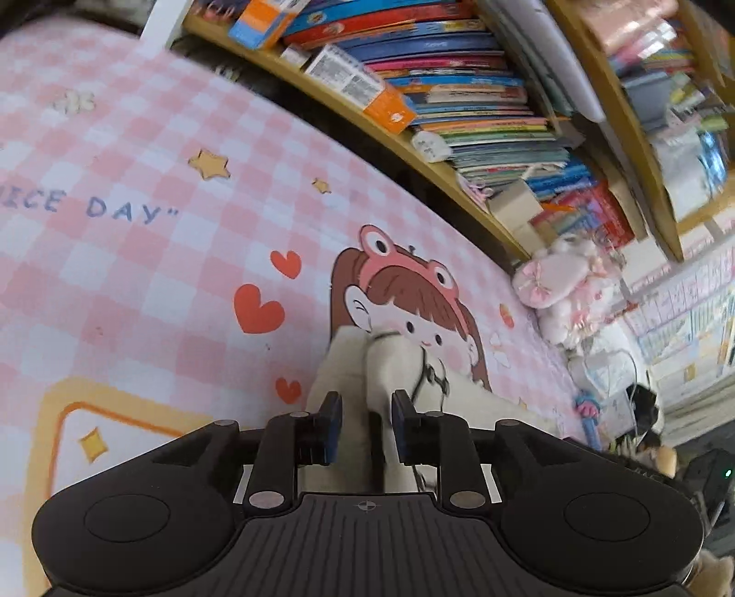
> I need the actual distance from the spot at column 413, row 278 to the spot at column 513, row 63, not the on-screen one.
Around 32.6cm.
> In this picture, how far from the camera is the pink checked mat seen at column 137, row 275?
Around 15.2cm.
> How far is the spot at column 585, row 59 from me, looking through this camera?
Around 27.3cm.
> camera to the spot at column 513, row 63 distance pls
Around 32.6cm.
